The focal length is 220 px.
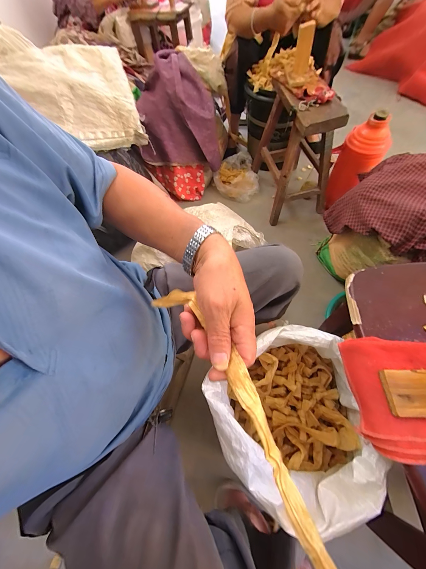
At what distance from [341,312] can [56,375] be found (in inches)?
21.73

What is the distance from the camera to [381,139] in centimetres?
78.4

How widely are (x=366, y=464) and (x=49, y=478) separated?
44.9cm

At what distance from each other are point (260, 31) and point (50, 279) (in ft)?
4.366

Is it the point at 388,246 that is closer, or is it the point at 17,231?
the point at 17,231

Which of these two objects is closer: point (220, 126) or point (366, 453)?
point (366, 453)

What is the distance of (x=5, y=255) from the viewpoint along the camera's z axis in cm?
15.1

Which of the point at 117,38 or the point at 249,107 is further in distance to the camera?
the point at 117,38

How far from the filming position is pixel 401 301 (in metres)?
0.395

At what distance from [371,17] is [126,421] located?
9.880ft

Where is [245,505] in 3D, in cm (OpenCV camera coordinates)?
(8.3, 56.8, 56.9)

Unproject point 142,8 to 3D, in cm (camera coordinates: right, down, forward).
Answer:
(-43.2, -169.5, 135.7)

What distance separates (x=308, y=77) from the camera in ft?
2.551

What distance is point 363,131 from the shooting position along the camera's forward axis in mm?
798

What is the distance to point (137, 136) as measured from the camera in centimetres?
74.1

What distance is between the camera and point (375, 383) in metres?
0.339

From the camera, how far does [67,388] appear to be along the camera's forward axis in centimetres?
20.5

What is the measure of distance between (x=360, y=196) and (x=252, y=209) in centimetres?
56.3

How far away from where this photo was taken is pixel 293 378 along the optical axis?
501 mm

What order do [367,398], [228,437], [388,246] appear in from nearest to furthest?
[367,398]
[228,437]
[388,246]

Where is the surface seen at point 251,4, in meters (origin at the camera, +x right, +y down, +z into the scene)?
(0.152, -1.092, 0.862)

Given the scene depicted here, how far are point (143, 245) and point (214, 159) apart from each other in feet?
1.932

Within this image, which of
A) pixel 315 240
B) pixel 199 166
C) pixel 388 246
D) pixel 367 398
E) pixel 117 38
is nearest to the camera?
pixel 367 398
